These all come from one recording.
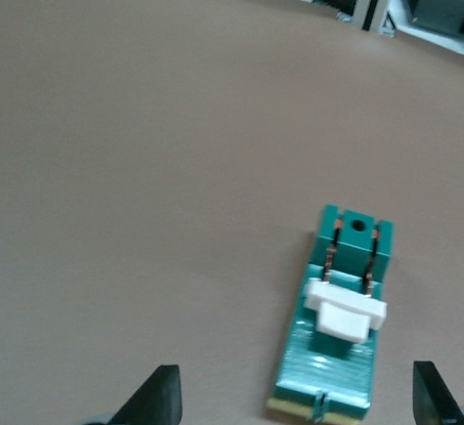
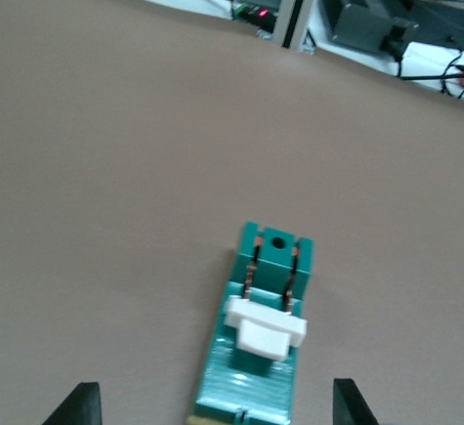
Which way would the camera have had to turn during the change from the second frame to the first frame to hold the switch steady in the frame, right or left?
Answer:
Right
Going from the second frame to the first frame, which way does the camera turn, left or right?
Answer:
Left
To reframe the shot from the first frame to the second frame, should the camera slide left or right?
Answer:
Right
